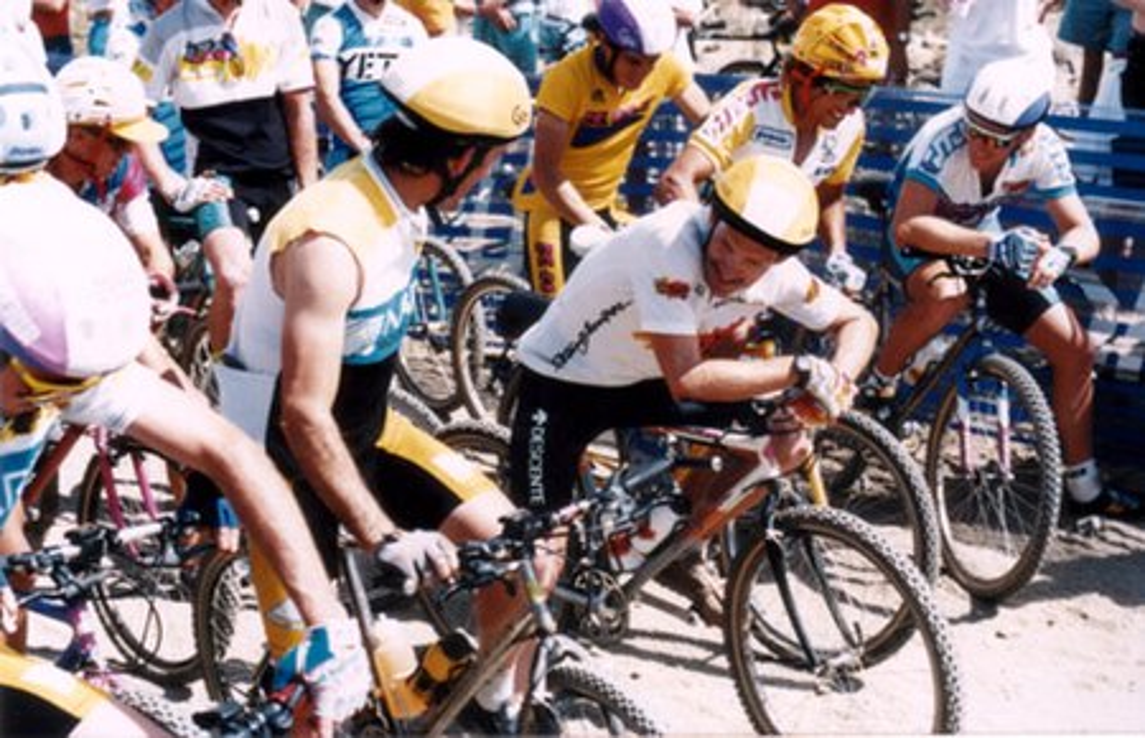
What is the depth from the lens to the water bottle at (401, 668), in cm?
471.9
